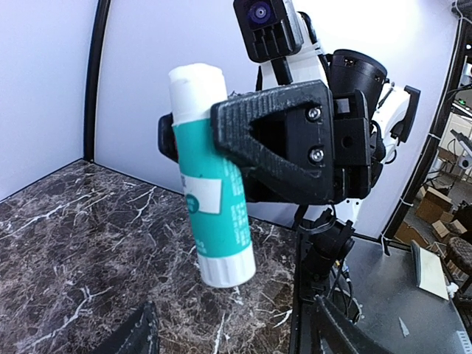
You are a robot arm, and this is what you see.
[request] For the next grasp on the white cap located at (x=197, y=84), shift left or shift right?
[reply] Left.
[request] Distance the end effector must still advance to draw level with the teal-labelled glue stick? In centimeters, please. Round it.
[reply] 2cm.
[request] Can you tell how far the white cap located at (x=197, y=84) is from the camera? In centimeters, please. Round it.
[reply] 8cm.
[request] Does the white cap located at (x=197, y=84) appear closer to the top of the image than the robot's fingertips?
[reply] Yes.
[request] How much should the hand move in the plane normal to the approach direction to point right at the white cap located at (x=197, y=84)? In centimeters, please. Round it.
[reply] Left by 1cm and up by 8cm.
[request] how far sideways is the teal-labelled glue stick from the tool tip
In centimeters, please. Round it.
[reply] Left by 1cm.
